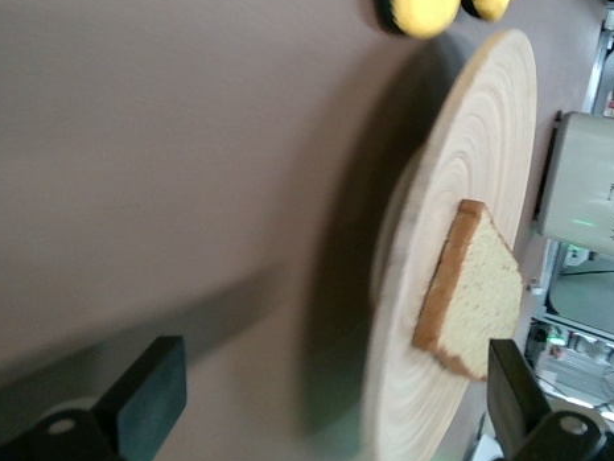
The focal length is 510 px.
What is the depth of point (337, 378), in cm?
27.9
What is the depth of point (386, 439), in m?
0.236
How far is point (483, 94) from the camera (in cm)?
28.0
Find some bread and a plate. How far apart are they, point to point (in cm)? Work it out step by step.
Bread: at (483, 295), depth ≈ 33.9 cm
Plate: at (466, 176), depth ≈ 30.5 cm
Gap in the image plane ≈ 8.2 cm
Depth gap = 33.9 − 30.5 = 3.4 cm
Total distance = √(gap in the image plane² + depth gap²) = √(8.2² + 3.4²) = 8.9 cm
